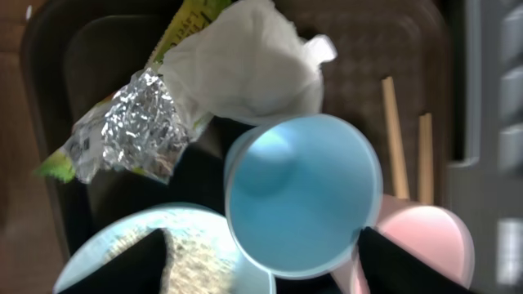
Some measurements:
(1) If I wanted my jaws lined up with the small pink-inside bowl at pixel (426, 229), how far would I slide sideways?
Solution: Right: 95 millimeters.
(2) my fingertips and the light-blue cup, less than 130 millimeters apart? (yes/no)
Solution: Yes.
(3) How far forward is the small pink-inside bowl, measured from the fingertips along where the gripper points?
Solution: 45 millimeters.
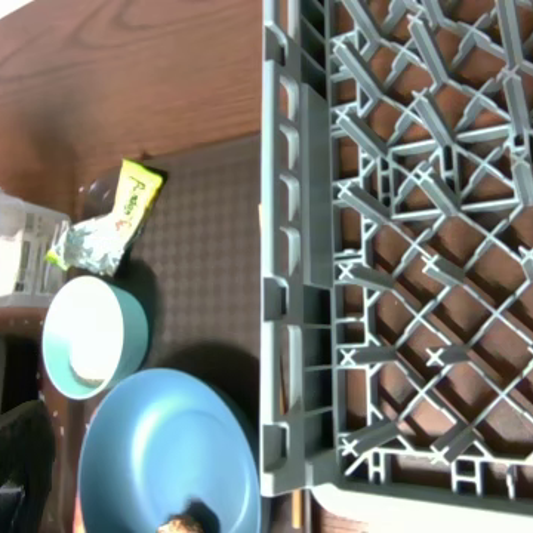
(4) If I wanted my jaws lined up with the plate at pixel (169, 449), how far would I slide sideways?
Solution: Left: 130 millimeters.
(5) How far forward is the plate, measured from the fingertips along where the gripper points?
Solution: 268 millimeters.
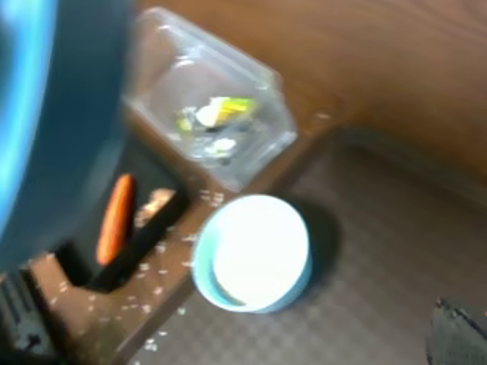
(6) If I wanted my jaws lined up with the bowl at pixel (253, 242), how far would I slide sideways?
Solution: Right: 53 millimeters.
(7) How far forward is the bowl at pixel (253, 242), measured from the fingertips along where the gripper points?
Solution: 354 millimeters.
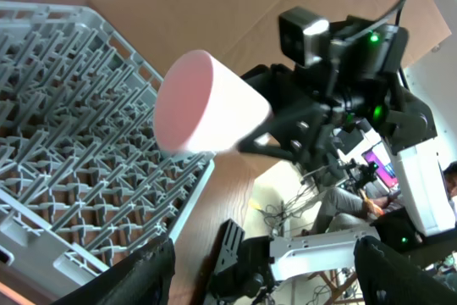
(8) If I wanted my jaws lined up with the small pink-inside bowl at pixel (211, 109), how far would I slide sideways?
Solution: Left: 37 millimeters.
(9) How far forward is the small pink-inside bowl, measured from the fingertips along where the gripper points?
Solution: 107 millimeters.
